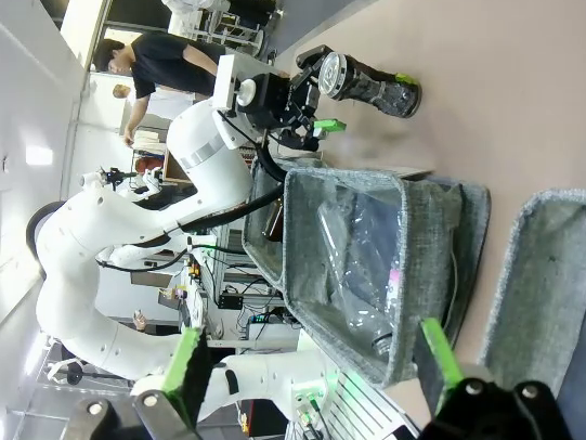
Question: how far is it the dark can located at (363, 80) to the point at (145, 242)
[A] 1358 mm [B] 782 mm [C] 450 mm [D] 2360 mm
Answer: C

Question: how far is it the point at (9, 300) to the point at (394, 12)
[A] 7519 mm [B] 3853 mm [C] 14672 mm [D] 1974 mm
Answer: B

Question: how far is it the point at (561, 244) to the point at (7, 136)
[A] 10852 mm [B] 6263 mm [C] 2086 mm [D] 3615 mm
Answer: D

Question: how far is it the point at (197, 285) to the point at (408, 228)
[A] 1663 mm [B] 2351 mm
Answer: B

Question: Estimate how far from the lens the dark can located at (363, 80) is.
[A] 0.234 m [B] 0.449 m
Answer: B

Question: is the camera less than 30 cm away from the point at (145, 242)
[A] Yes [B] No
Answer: B

